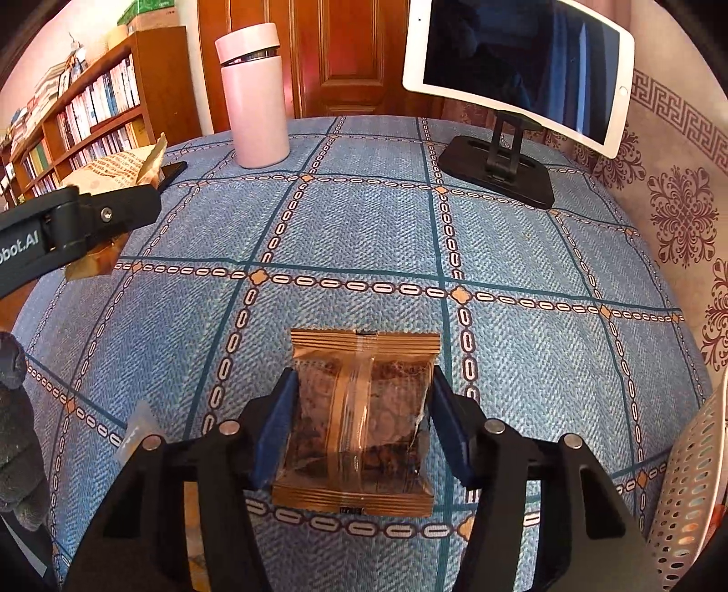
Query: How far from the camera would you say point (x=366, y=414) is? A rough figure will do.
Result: Point (x=366, y=414) sits about 4in away.
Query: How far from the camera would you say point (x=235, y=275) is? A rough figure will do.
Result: Point (x=235, y=275) sits about 7in away.
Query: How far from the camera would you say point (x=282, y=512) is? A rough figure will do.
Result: Point (x=282, y=512) sits about 4in away.
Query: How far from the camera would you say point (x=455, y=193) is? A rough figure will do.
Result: Point (x=455, y=193) sits about 9in away.
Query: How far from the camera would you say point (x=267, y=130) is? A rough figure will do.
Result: Point (x=267, y=130) sits about 10in away.
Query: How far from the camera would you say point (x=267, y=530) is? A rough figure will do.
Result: Point (x=267, y=530) sits about 3in away.
